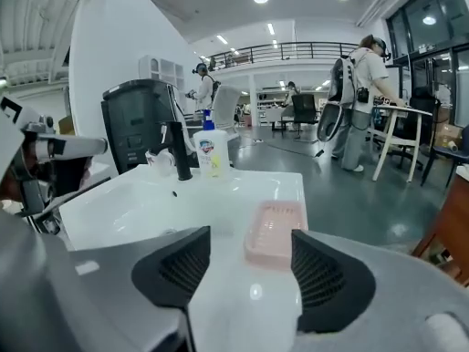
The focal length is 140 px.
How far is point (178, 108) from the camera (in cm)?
124.0
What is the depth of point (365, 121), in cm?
105.0
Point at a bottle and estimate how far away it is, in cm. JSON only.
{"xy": [210, 140], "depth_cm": 32.7}
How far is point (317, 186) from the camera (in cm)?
115.1
